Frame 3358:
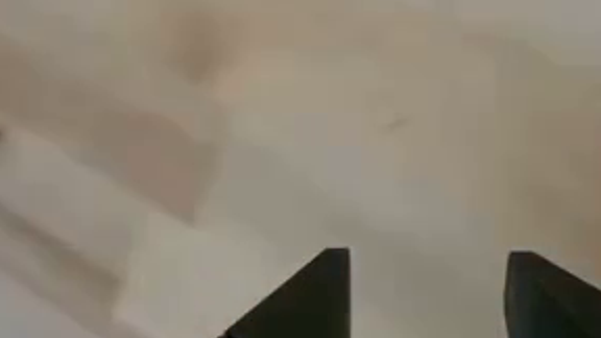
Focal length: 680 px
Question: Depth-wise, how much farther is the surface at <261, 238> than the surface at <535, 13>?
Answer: 4.5cm

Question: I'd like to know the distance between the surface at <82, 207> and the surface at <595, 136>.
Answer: 17.3cm

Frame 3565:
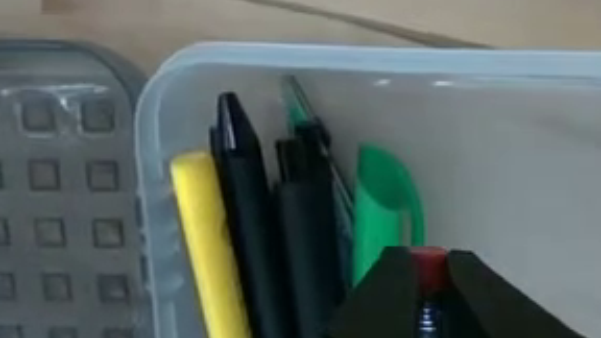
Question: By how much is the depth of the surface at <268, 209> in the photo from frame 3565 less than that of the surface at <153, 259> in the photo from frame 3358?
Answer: 7.7cm

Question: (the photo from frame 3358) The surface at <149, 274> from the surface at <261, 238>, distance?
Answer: 4.7cm

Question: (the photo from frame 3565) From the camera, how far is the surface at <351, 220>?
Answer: 17.1cm

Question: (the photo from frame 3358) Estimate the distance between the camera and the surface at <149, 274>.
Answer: 23.4cm

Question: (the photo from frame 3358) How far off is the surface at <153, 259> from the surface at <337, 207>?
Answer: 7.2cm

